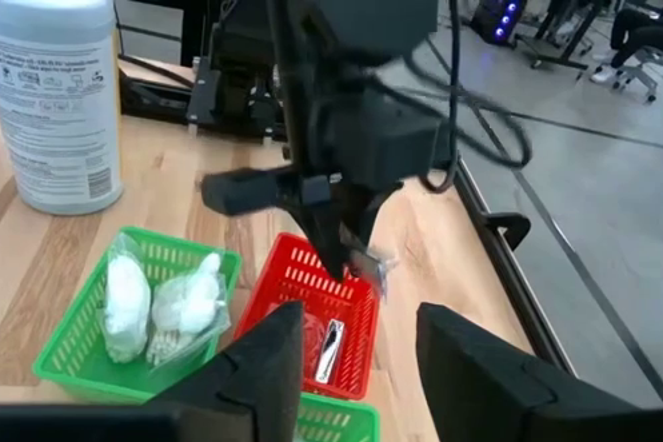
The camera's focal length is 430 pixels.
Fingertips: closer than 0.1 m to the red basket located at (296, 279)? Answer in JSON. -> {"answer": false}
